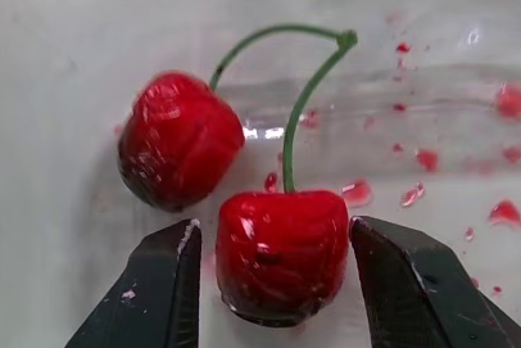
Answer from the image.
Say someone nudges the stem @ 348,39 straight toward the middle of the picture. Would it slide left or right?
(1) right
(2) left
(2) left
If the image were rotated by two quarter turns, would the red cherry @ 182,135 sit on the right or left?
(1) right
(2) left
(1) right
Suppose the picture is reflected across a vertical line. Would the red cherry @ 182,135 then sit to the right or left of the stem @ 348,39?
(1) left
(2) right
(2) right
